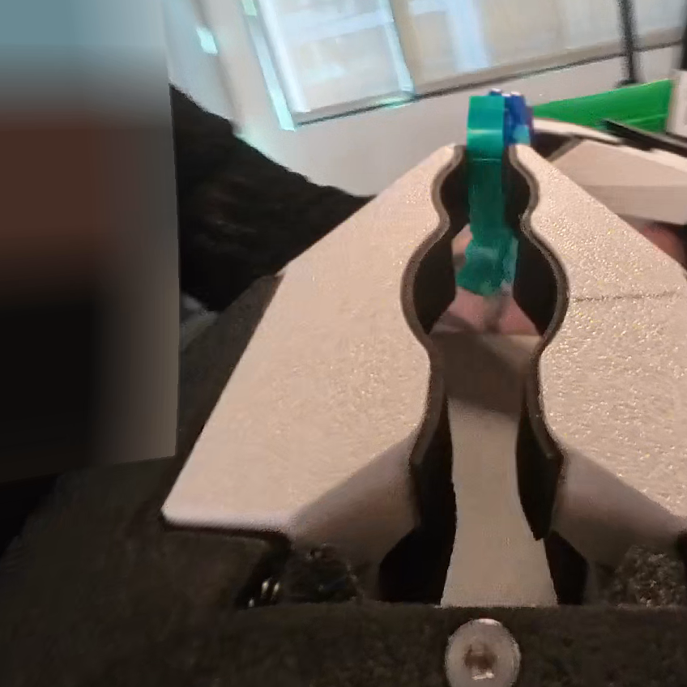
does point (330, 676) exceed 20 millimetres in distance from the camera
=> Yes.
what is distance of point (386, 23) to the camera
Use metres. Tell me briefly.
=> Point (386, 23) has a depth from the camera of 2.940 metres.
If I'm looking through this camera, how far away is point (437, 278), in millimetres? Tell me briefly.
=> Looking through the camera, point (437, 278) is about 103 millimetres away.
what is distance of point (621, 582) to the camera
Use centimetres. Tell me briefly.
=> Point (621, 582) sits 6.0 centimetres from the camera.
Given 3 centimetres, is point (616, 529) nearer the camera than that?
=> No.
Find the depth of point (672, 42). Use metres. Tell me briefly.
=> The z-distance from the camera to point (672, 42) is 2.370 metres.
